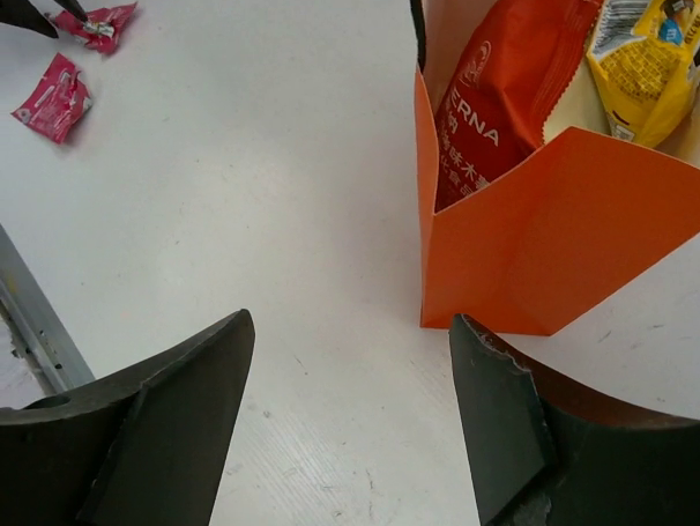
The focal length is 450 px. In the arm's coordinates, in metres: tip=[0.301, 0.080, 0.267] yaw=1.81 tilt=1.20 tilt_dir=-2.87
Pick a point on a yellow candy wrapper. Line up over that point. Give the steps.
Yellow candy wrapper: pixel (648, 52)
Where the gripper would land: (385, 384)
Error right in the picture ~ 0.123 m
Error up in the picture ~ 0.118 m
Picture right, in the arm's axes = (cos(yaw), sin(yaw)) = (cos(1.81), sin(1.81)) = (-0.237, 0.972)
Picture up, in the arm's axes = (-sin(yaw), cos(yaw)) = (-0.972, -0.237)
Move = error right * picture right + error up * picture up = 0.123 * (-0.237, 0.972) + 0.118 * (-0.972, -0.237) = (-0.144, 0.092) m
New position = tip + move = (0.301, 0.080) + (-0.144, 0.092) = (0.157, 0.172) m
Length of the move = sqrt((-0.144)**2 + 0.092**2) = 0.171 m
Lined up before the move (within 0.02 m)? 0.171 >= 0.02, so no
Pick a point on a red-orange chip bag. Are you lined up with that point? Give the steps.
Red-orange chip bag: pixel (500, 99)
Where the gripper would land: (385, 384)
Error right in the picture ~ 0.060 m
Error up in the picture ~ 0.100 m
Picture right, in the arm's axes = (cos(yaw), sin(yaw)) = (cos(1.81), sin(1.81)) = (-0.237, 0.972)
Picture up, in the arm's axes = (-sin(yaw), cos(yaw)) = (-0.972, -0.237)
Move = error right * picture right + error up * picture up = 0.060 * (-0.237, 0.972) + 0.100 * (-0.972, -0.237) = (-0.111, 0.035) m
New position = tip + move = (0.301, 0.080) + (-0.111, 0.035) = (0.190, 0.115) m
Length of the move = sqrt((-0.111)**2 + 0.035**2) = 0.116 m
Lined up (within 0.02 m)? 0.116 >= 0.02, so no
